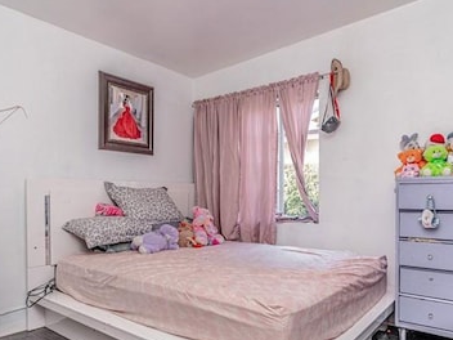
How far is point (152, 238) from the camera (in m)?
2.729
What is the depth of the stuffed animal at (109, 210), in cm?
298.6
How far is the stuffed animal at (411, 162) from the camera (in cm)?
237.3
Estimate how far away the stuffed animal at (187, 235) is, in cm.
302.9
